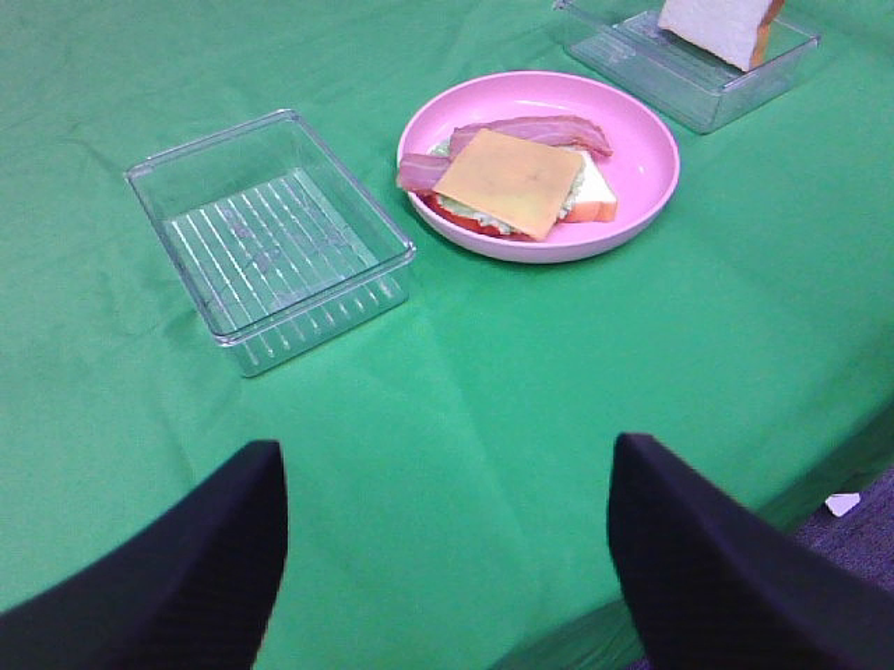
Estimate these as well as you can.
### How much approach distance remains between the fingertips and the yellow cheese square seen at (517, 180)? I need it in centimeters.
Approx. 39.4 cm

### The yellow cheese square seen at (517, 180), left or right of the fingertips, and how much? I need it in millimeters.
58 mm right

